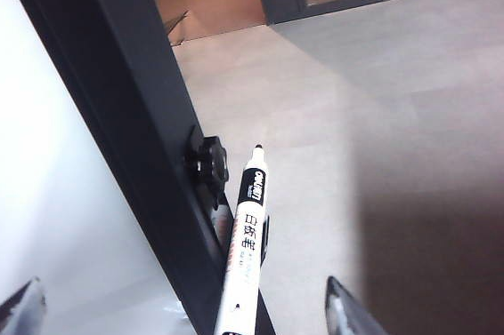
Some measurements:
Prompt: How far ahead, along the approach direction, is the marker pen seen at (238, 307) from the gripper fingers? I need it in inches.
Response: 1.5 inches

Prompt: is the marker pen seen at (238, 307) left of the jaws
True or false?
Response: False

